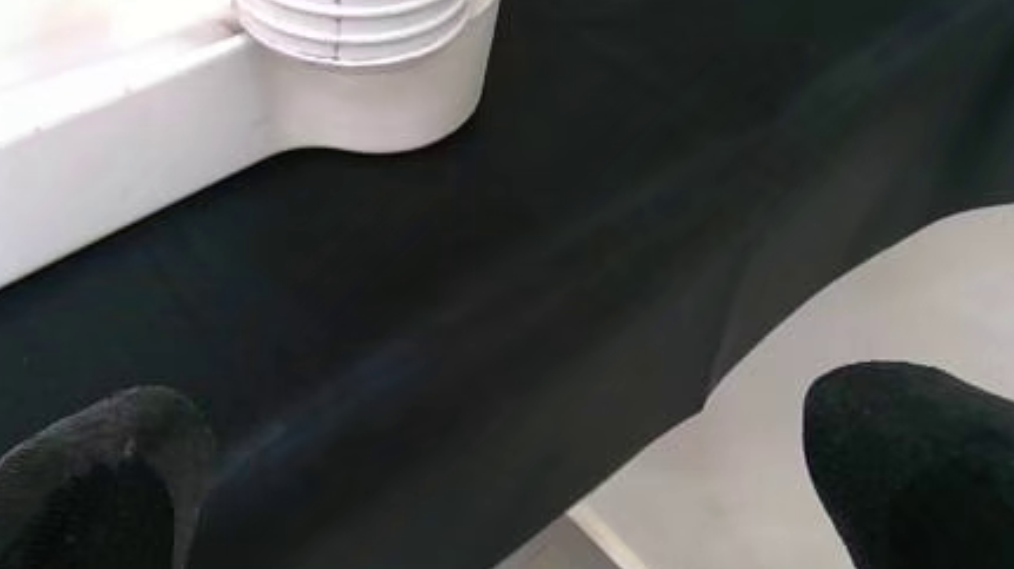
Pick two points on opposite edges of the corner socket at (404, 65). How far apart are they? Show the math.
True size ≈ 6.0 cm
Opposite edges: (281, 128), (495, 20)
Apparent size = sqrt((495 - 281)^2 + (128 - 20)^2) = 240 px
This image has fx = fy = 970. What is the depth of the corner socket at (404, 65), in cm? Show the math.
Distance from the camera = focal length * true size / apparent size = 970 * 6.0 / 240 = 24.2 cm
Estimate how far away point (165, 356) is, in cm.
20.5
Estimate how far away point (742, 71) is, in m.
0.29
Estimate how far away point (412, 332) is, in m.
0.22
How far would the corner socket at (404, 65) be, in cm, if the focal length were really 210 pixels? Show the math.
Distance from the camera = focal length * true size / apparent size = 210 * 6.0 / 240 = 5.2 cm
